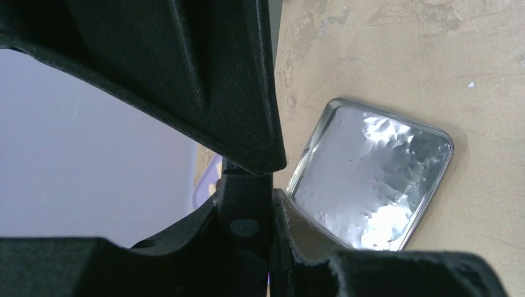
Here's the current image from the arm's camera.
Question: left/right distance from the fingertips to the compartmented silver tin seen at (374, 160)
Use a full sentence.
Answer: To line the gripper up with the compartmented silver tin, it needs to move 147 millimeters right.

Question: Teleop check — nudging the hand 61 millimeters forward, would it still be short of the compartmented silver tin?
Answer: Yep

